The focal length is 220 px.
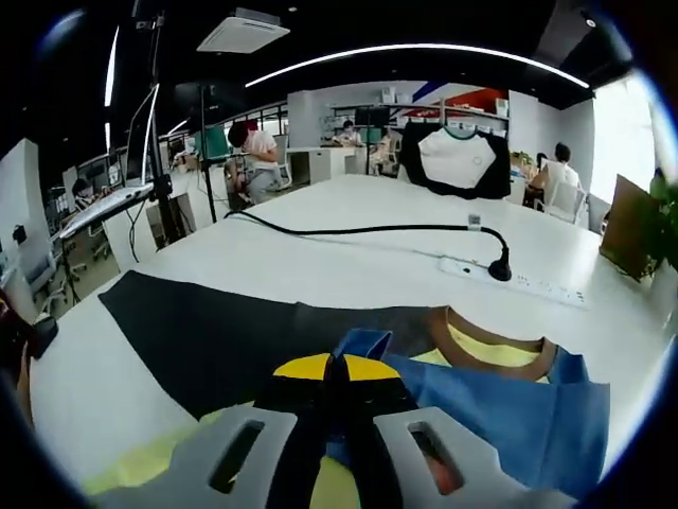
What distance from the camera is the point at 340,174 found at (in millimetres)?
3345

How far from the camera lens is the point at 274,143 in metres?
1.993

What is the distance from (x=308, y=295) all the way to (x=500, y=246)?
0.343 m

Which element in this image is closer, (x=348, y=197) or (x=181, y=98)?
(x=348, y=197)

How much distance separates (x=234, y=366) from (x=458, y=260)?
0.995 feet

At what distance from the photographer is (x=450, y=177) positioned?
2.474ft

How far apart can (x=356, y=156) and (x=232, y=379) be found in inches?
155.82

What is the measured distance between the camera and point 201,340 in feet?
0.551

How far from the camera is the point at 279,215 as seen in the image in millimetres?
465

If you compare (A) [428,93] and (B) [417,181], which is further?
(A) [428,93]

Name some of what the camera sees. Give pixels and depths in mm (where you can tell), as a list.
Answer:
- black cable (360,230)
- dark sleeve (212,339): 171 mm
- tabletop (350,265): 286 mm
- brown-edged neckline (498,355): 139 mm
- blue panel (509,408)

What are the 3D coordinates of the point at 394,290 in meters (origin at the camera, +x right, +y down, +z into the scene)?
(0.064, 0.040, 0.239)

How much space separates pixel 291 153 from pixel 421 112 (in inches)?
119.20

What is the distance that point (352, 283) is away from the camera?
252mm

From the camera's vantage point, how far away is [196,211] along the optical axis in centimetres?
169.0

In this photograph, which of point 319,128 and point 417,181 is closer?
point 417,181

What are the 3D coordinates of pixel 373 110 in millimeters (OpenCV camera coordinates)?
(594, -2306, 3046)

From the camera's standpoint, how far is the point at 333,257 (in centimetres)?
30.6
